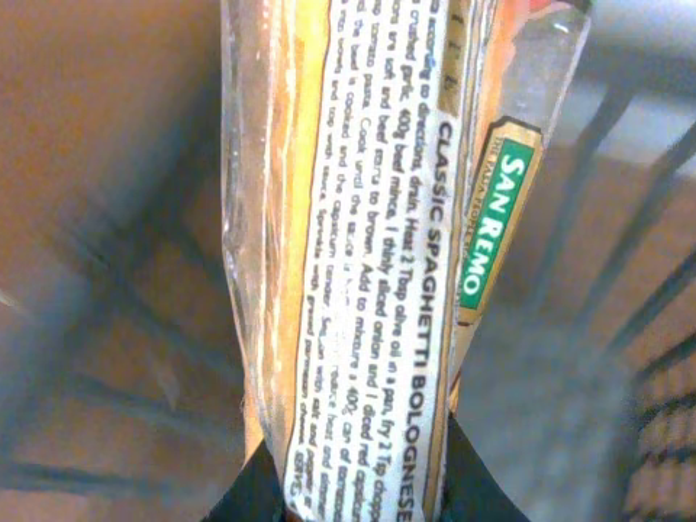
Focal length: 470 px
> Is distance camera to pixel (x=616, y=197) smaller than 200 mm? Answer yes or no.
No.
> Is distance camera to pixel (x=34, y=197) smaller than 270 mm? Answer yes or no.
No.
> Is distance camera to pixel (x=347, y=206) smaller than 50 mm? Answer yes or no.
No.
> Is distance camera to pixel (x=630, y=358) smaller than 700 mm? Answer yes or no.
Yes.
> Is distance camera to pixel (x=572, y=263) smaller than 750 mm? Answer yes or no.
Yes.
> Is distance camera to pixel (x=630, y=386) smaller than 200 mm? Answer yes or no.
No.
